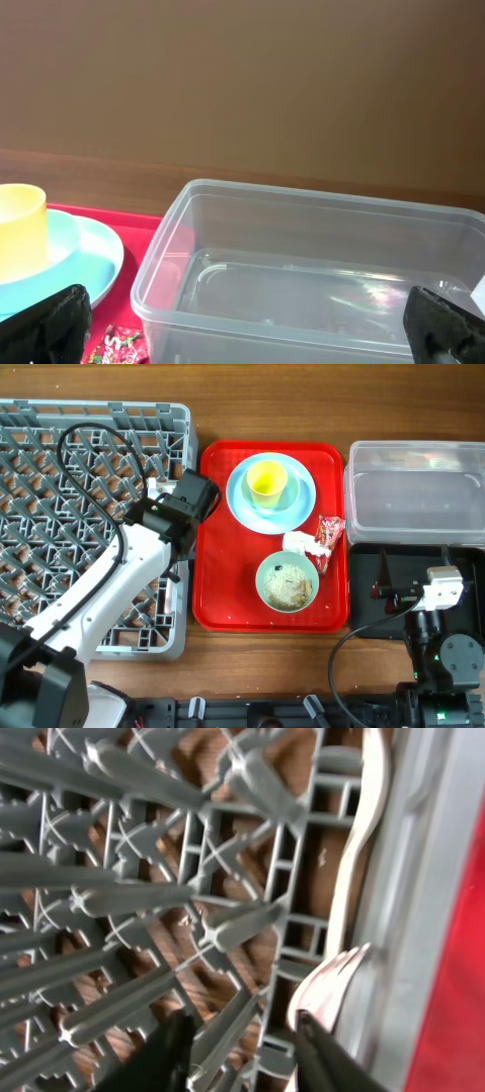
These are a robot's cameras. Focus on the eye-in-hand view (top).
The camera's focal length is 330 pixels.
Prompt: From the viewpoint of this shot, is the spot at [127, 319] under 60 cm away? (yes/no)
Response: Yes

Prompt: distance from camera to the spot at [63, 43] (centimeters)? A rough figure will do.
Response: 54 cm

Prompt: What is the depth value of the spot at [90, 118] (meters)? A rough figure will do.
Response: 0.60 m

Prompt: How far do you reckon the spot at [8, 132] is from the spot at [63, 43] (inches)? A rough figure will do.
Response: 8 in

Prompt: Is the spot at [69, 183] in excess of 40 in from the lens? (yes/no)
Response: No

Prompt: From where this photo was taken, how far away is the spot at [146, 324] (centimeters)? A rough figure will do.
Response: 20 cm

